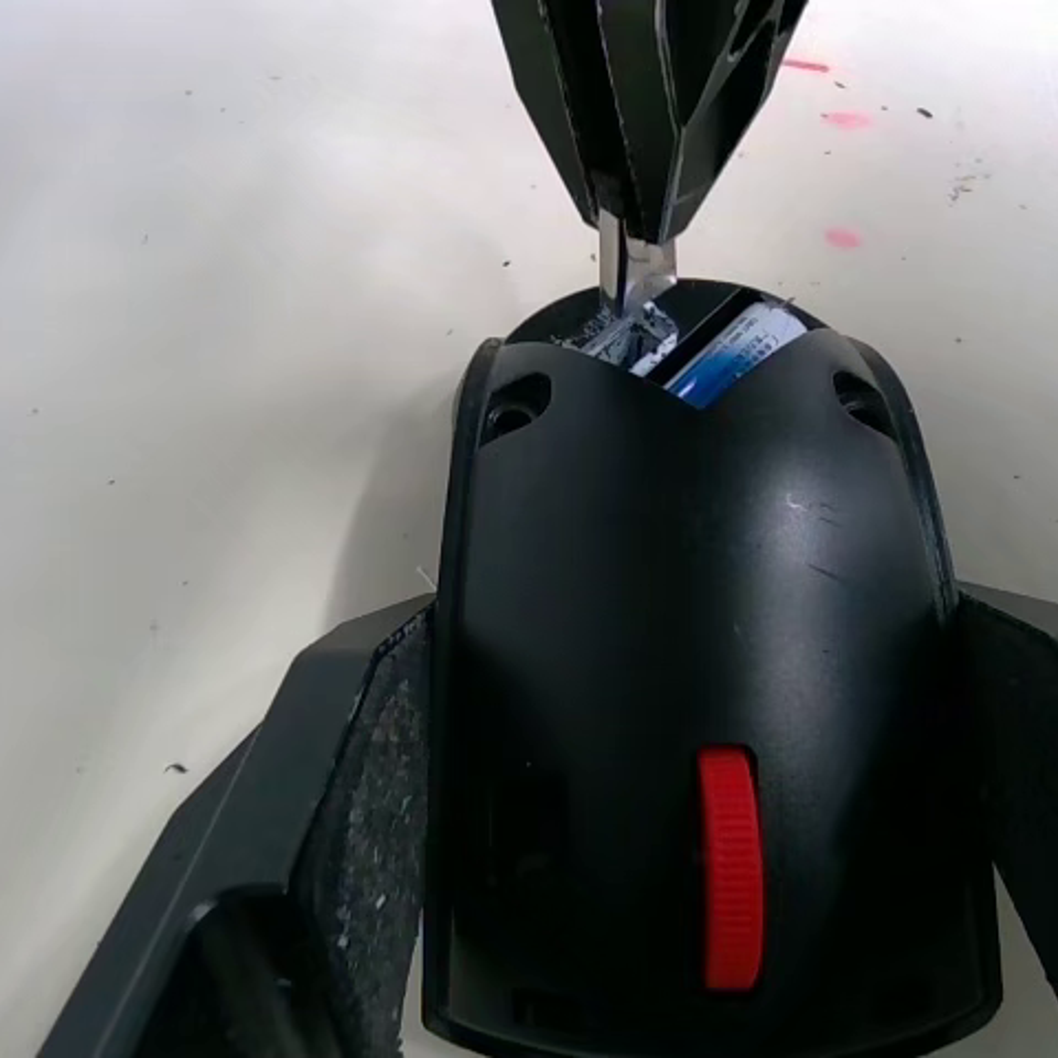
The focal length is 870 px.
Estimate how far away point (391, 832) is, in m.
0.071
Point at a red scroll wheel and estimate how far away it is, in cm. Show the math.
Location: (726, 867)
Endpoints: (730, 747), (736, 990)
Apparent size = sqrt((736 - 730)**2 + (990 - 747)**2) = 243 px
Physical size ~ 2.0 cm
Distance = focal length * physical size / apparent size = 870 * 2.0 / 243 = 7.2 cm
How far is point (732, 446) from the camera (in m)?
0.101
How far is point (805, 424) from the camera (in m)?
0.100
